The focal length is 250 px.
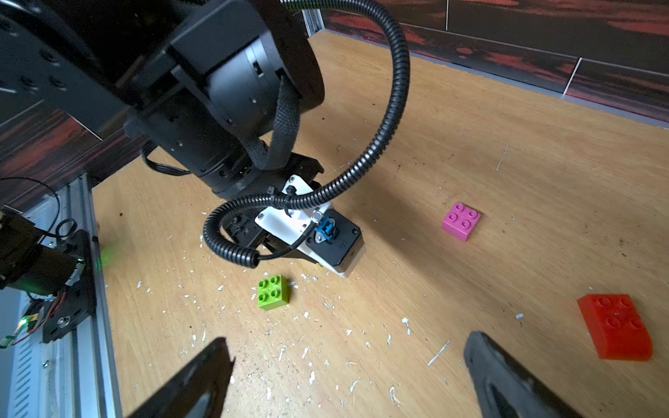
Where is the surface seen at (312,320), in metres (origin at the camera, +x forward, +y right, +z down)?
(0.295, -0.026, 0.123)

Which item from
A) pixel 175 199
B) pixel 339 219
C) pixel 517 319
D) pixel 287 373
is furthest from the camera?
pixel 175 199

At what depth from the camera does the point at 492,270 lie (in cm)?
26.9

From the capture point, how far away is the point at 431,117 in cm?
42.0

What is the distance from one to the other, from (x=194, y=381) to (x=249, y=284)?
27.5cm

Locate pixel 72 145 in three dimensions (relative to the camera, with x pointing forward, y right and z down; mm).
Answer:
(596, -611, -138)

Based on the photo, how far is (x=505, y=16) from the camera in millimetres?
382

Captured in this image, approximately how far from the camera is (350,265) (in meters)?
0.190

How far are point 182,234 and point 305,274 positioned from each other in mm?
247

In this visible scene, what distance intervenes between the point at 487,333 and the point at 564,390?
0.064 m

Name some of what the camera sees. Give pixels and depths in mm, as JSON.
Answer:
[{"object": "red brick", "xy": [613, 326], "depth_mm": 201}, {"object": "pink brick", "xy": [460, 220], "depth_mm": 289}]

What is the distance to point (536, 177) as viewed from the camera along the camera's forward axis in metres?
0.313

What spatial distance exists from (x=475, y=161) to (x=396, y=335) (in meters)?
0.250

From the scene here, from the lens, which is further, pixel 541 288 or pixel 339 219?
pixel 541 288

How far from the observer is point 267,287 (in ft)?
1.039

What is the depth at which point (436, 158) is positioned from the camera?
1.216 ft

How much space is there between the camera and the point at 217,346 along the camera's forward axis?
0.311 ft

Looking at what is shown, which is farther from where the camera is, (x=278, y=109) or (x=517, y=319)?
(x=517, y=319)
